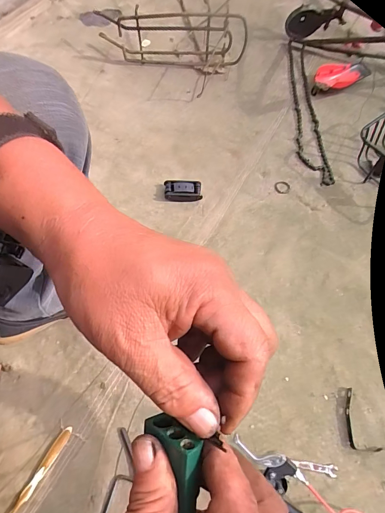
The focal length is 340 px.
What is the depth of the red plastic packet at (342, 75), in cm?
91.1
